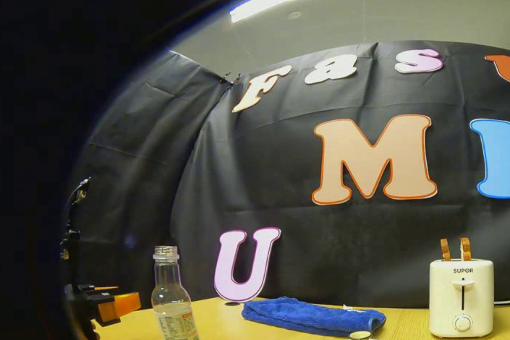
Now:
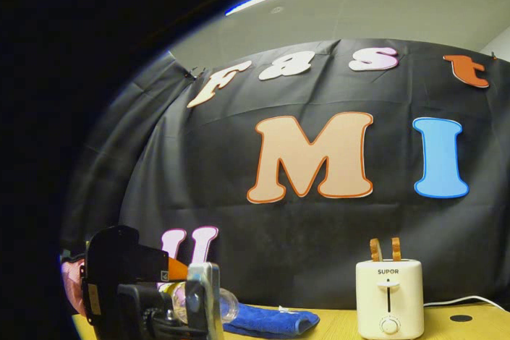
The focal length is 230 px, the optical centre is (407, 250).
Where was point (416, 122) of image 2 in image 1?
[473, 124]
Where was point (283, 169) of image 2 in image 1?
[347, 171]
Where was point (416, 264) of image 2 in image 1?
[488, 263]
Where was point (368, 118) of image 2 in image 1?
[426, 120]
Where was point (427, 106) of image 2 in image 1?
[481, 107]
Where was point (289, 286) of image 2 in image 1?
[354, 285]
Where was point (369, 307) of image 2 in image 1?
[442, 305]
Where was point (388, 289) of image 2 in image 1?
[463, 287]
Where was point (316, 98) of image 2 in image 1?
[370, 101]
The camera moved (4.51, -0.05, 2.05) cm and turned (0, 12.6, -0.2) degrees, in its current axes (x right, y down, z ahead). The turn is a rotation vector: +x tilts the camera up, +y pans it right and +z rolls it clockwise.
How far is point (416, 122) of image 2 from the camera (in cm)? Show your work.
Same point in image 1: (473, 124)
Lens distortion: too large to triangulate
Estimated depth ≈ 64.0 cm
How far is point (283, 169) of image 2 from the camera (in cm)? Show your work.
Same point in image 1: (347, 171)
Lens distortion: too large to triangulate
Estimated depth ≈ 57.5 cm
